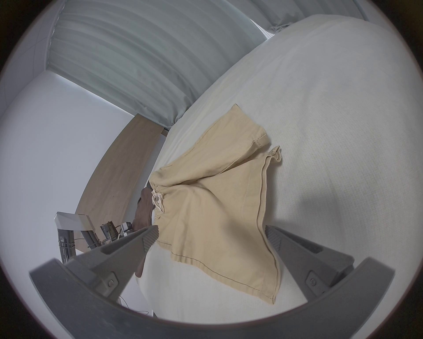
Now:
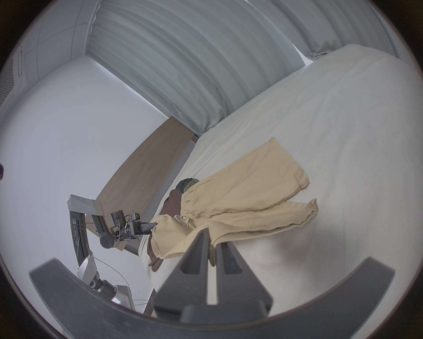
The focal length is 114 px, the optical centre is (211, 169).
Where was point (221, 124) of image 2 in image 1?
[188, 112]
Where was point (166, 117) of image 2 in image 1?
[132, 115]
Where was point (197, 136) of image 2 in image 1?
[167, 129]
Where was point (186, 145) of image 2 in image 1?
[157, 141]
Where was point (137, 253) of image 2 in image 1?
hidden
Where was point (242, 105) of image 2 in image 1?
[206, 89]
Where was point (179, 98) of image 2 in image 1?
[141, 93]
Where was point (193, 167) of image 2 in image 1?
[164, 159]
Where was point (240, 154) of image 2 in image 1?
[200, 134]
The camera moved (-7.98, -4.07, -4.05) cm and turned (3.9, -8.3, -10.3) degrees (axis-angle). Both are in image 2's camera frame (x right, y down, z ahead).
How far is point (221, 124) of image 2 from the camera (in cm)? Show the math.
Same point in image 1: (188, 112)
Lens distortion: too large to triangulate
Depth ≈ 111.4 cm
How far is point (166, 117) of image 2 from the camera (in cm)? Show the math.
Same point in image 1: (132, 115)
Lens distortion: too large to triangulate
Depth ≈ 138.7 cm
